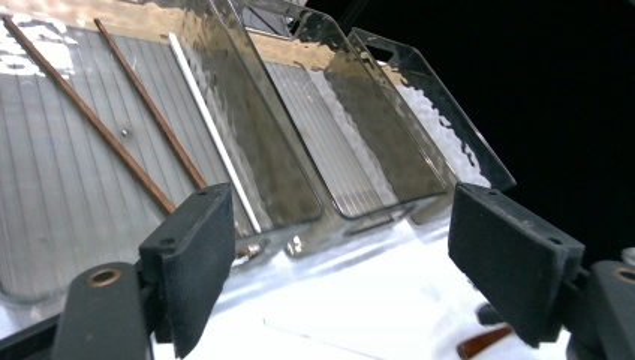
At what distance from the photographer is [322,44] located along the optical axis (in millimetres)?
425

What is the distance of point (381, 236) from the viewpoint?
34.2 centimetres

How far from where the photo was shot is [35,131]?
212 mm

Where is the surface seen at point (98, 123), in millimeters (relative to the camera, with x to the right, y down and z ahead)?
(-159, -41, 233)

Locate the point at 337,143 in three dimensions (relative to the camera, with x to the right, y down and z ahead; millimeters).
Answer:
(25, -45, 393)

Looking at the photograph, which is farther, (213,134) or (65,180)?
(213,134)

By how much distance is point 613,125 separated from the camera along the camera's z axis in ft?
2.110

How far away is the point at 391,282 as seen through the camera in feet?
1.026

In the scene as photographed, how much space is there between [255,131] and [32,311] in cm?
16.9

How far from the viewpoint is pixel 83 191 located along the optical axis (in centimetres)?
20.7

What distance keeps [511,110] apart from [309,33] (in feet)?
1.935

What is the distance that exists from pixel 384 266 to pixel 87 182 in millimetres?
256

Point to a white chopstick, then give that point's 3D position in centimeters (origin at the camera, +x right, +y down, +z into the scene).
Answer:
[213,126], at (-9.3, -4.8, 29.2)

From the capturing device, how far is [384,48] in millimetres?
490

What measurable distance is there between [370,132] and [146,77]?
24.1cm

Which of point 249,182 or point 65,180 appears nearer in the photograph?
point 65,180

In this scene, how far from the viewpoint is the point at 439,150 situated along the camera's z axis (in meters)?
0.347

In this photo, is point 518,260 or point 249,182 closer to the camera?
point 518,260
